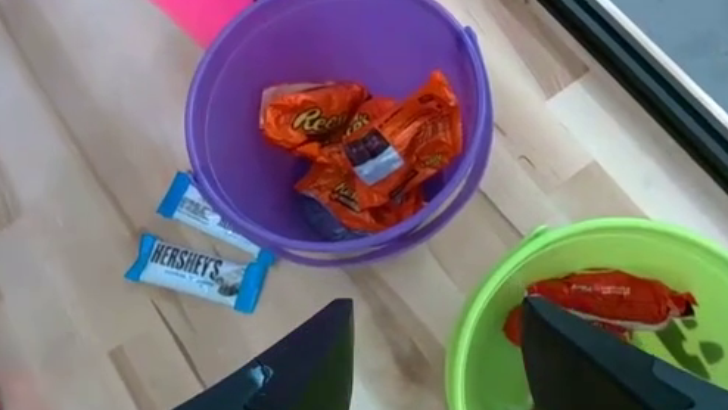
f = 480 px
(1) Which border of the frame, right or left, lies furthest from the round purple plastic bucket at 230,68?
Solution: right
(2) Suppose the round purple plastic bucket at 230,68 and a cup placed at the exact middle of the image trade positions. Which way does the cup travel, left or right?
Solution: left
